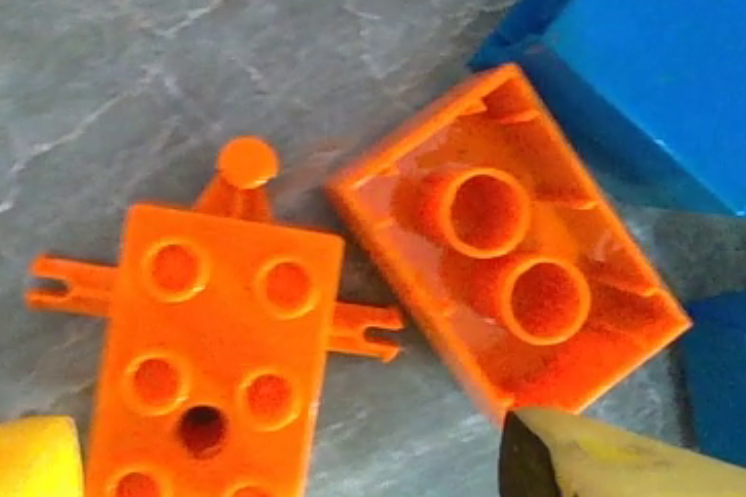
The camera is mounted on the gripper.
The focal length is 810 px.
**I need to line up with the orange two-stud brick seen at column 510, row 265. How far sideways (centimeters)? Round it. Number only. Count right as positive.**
+3

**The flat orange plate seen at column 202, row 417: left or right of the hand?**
left

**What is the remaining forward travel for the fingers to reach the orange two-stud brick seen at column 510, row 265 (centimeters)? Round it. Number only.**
3

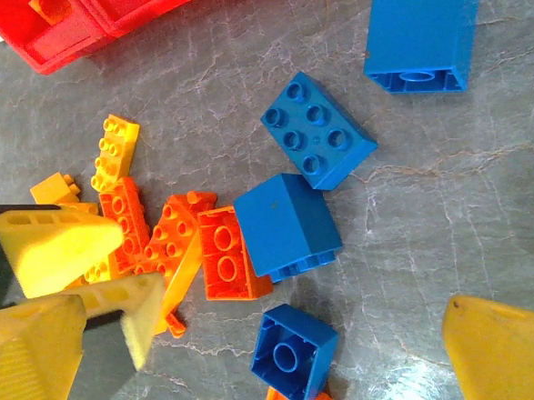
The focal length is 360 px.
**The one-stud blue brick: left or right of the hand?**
right

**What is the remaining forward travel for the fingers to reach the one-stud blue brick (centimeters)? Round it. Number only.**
5

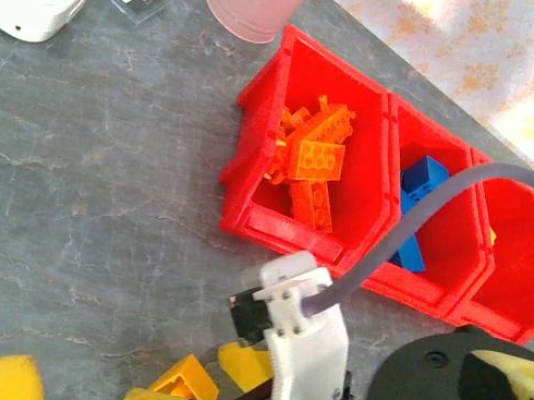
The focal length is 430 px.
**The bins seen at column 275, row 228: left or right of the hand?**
right

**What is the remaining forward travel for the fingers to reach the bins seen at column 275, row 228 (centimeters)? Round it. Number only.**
22

